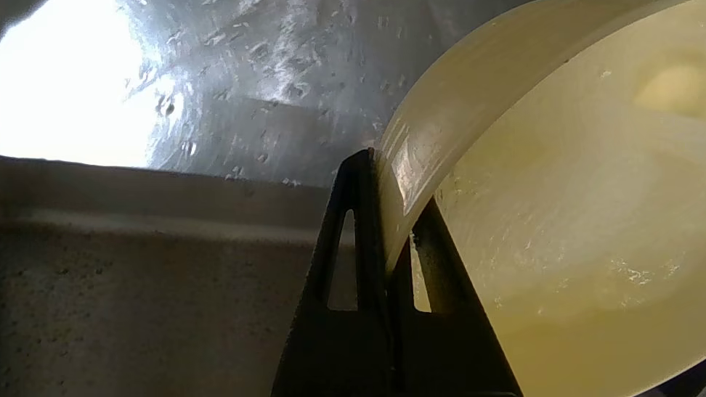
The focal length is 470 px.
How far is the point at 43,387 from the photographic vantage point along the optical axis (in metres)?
0.254

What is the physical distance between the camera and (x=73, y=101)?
0.315 meters

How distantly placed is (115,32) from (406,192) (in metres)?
0.287

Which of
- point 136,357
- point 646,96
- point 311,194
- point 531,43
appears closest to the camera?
point 531,43

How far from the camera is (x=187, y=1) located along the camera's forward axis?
0.309 metres

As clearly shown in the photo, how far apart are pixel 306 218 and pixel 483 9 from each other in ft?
0.727

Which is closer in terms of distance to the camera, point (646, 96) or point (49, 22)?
point (646, 96)

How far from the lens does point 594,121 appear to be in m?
0.157

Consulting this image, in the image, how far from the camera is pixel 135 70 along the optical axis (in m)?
0.318

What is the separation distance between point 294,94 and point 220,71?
58 millimetres

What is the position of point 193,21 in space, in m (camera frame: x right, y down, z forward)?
(-0.110, -0.122, 0.315)

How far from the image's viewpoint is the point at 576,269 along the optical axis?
0.175 meters

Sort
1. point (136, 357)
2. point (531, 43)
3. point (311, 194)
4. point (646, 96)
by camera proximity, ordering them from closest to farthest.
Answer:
point (531, 43), point (646, 96), point (136, 357), point (311, 194)

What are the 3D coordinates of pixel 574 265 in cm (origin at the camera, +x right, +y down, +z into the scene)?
(8.0, 2.4, 17.5)

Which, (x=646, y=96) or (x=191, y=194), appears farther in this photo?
(x=191, y=194)

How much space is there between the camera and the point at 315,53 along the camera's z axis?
0.351m

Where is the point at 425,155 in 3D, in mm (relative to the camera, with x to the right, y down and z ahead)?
(15, -9, 101)

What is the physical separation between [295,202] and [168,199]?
0.103m

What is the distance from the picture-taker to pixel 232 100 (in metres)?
0.347

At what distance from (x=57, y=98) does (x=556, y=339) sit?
0.332m

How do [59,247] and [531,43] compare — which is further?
[59,247]

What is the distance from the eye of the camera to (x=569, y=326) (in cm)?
17.1

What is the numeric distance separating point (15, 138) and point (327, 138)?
227 millimetres
